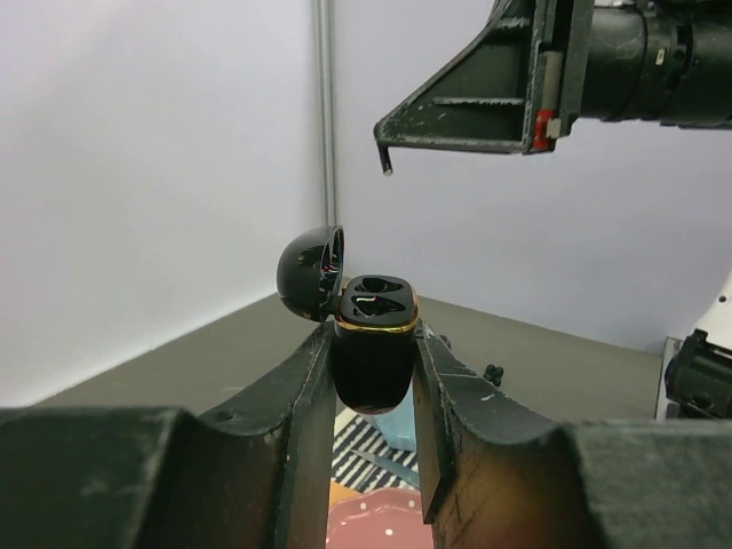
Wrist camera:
Operator: point <548, 29> or point <697, 221> nearer to camera
Format: JSON
Robot: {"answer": "point <548, 29>"}
Operator: Does the camera see point <551, 40> from a shorter distance than point <676, 241>? Format: JSON
Robot: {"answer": true}
Operator: Need to know the nearer one: point <453, 373> or point <149, 150>. Format: JSON
Robot: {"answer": "point <453, 373>"}
Operator: please estimate depth for point <543, 40>
In centimeters, please. Format: JSON
Robot: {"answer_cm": 22.4}
Operator: Measure how far point <548, 29> and point <676, 241> are from each other. In centimeters, please. Format: JSON
Robot: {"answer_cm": 63.1}
Operator: Distance, point <697, 221> to point <453, 373>? In centimeters, please. Format: JSON
Robot: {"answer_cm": 76.7}
Operator: How far is point <543, 40> located from point <551, 40>? In centimeters, please. Format: JSON
Robot: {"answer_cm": 0.7}
